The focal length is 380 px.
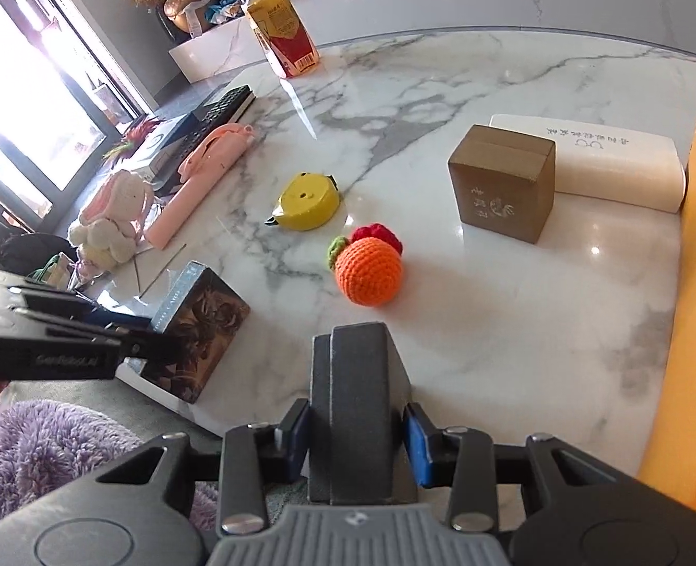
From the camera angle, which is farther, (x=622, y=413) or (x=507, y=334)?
(x=507, y=334)

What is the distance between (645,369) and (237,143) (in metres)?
0.449

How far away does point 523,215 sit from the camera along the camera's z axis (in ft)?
0.734

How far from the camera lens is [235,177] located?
16.62 inches

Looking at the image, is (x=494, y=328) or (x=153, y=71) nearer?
(x=494, y=328)

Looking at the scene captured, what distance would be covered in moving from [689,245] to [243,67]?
2.376 metres

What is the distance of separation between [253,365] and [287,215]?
0.124m

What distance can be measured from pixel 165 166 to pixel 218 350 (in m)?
0.314

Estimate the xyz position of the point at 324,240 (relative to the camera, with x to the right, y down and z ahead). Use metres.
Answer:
(-0.018, -0.033, 0.310)

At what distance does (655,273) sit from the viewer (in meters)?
0.196

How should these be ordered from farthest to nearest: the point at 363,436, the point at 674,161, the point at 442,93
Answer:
1. the point at 442,93
2. the point at 674,161
3. the point at 363,436

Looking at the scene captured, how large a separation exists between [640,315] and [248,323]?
272 millimetres

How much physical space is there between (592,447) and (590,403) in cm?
2.4

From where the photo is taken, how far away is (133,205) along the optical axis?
0.400 m

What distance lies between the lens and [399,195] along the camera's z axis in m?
0.311

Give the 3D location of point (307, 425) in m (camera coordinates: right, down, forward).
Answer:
(-0.013, 0.046, 0.120)

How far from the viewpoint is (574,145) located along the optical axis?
239mm

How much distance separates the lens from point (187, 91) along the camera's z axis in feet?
7.297

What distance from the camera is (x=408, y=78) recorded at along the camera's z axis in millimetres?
425

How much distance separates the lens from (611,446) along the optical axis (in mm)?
157

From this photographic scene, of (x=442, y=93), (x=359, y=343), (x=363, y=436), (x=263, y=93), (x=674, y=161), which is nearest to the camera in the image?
(x=363, y=436)

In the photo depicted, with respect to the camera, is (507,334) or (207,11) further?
(207,11)

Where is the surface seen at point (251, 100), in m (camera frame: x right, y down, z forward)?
(-0.147, -0.279, 0.538)
